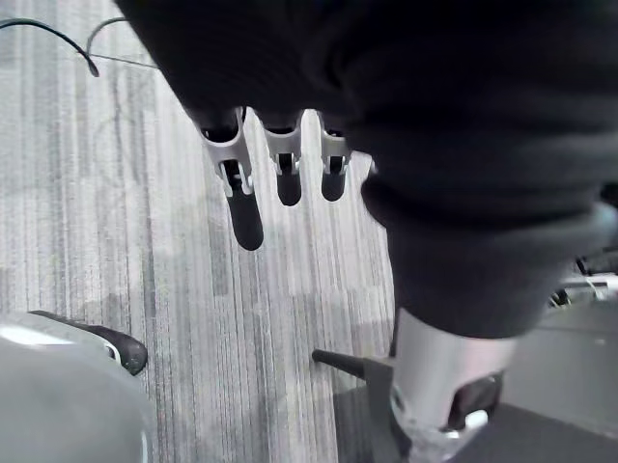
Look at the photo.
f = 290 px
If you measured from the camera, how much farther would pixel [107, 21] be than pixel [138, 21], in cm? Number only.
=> 43.7
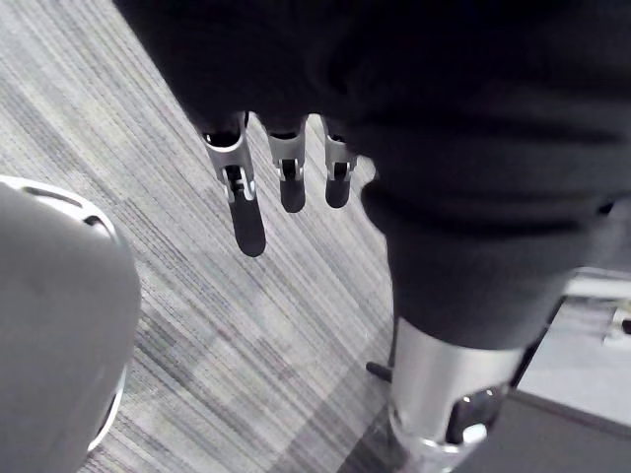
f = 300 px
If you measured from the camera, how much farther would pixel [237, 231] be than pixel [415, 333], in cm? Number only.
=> 7.6
